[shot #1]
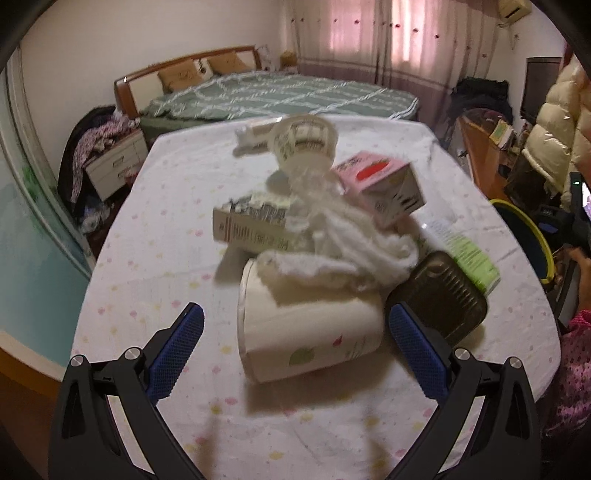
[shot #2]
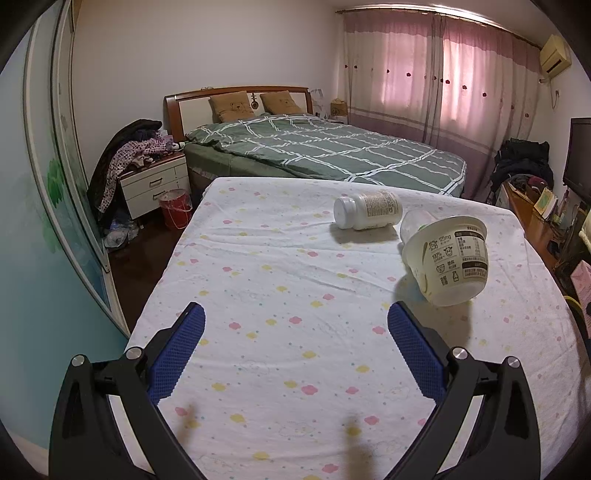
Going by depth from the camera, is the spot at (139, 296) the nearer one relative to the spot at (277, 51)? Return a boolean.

true

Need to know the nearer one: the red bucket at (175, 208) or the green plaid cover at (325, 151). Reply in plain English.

Measured from the camera, the closer of the red bucket at (175, 208) and the green plaid cover at (325, 151) is the green plaid cover.

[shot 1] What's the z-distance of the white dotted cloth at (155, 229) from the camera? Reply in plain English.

The camera depth at the white dotted cloth at (155, 229) is 24.5 cm.

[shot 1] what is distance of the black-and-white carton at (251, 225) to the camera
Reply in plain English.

The distance from the camera to the black-and-white carton at (251, 225) is 17.9 cm.

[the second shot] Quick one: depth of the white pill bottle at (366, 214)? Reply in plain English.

The white pill bottle at (366, 214) sits 25.8 cm from the camera.

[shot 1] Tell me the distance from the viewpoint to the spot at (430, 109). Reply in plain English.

Seen from the camera, the spot at (430, 109) lies at a depth of 205.8 cm.

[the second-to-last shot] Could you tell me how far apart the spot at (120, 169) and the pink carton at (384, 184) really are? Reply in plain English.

Measured in 3D, the distance from the spot at (120, 169) to the pink carton at (384, 184) is 200.2 cm.

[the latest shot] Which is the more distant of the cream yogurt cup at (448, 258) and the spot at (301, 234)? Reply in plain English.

Measured from the camera, the farther of the cream yogurt cup at (448, 258) and the spot at (301, 234) is the spot at (301, 234).

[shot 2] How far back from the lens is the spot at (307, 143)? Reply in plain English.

The depth of the spot at (307, 143) is 148.1 cm.

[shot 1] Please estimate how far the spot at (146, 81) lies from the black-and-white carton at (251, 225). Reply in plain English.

Taking depth into account, the spot at (146, 81) and the black-and-white carton at (251, 225) are 236.5 cm apart.

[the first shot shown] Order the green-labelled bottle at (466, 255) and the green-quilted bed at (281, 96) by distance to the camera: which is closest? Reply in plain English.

Of the green-labelled bottle at (466, 255) and the green-quilted bed at (281, 96), the shallower in depth is the green-labelled bottle.

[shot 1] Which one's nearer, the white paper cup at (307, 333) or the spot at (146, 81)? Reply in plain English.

Out of the white paper cup at (307, 333) and the spot at (146, 81), closest to the camera is the white paper cup at (307, 333).

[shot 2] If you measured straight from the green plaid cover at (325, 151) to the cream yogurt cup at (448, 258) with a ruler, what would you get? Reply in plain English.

The distance separating the green plaid cover at (325, 151) and the cream yogurt cup at (448, 258) is roughly 126.3 cm.

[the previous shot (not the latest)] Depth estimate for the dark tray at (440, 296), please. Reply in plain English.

The dark tray at (440, 296) appears at a camera distance of 12.7 cm.

